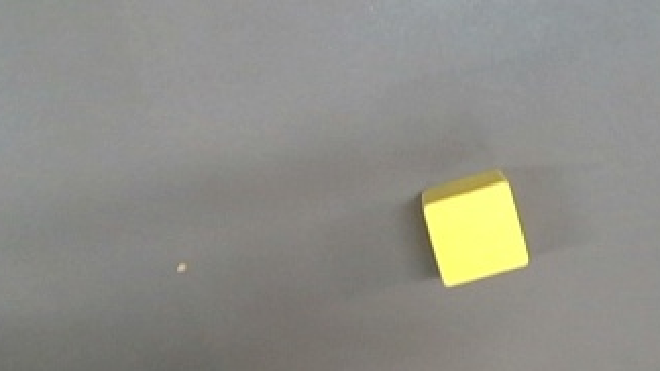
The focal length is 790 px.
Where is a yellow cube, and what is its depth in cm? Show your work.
Pixel: (473, 227)
Endpoints: (461, 181), (487, 275)
Apparent size = sqrt((487 - 461)**2 + (275 - 181)**2) = 98 px
Real size ~ 5.7 cm
Depth = focal length * real size / apparent size = 790 * 5.7 / 98 = 45.9 cm
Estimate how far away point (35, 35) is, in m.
0.459
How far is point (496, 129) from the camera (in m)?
0.471
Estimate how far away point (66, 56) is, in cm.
46.2
